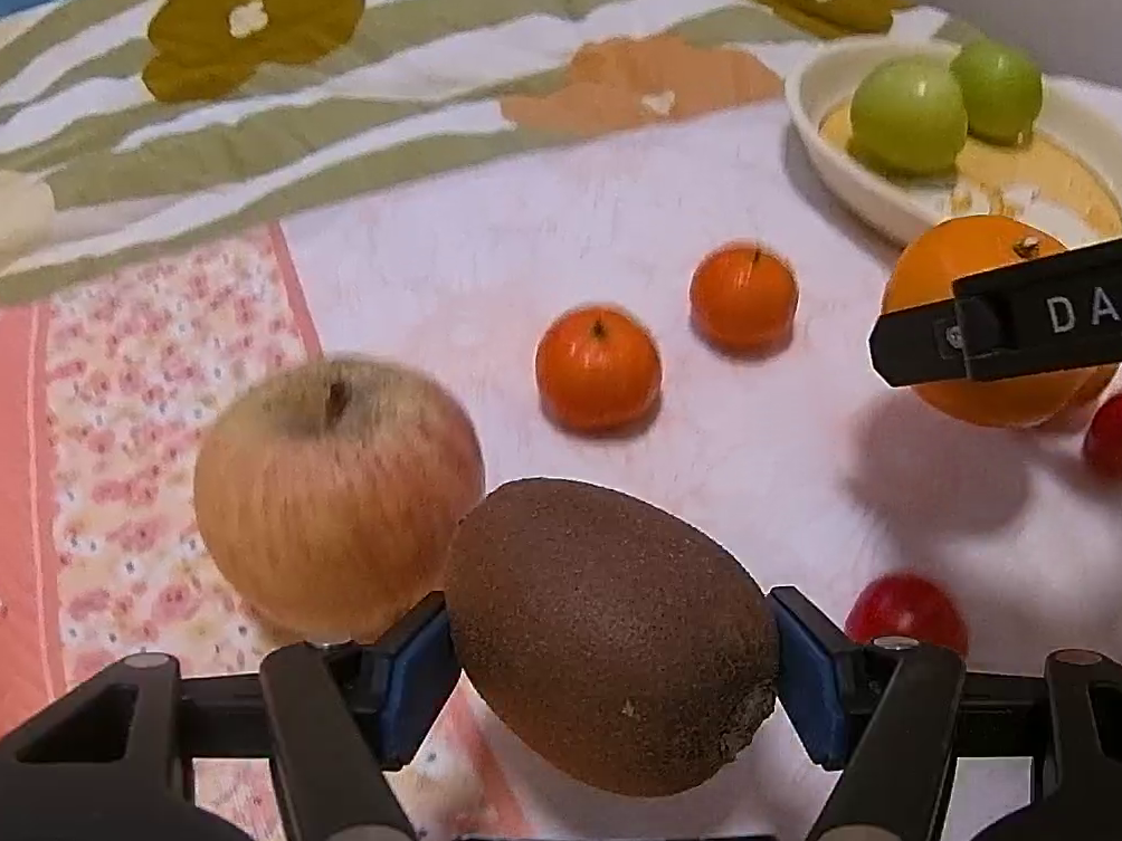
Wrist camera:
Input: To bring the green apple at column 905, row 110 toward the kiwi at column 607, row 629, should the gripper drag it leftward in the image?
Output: Yes
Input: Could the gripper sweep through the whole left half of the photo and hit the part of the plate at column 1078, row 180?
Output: No
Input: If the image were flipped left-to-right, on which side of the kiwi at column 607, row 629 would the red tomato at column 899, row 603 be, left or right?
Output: Left
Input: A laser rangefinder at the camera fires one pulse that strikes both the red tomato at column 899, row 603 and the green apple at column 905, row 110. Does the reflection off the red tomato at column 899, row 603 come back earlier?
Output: Yes
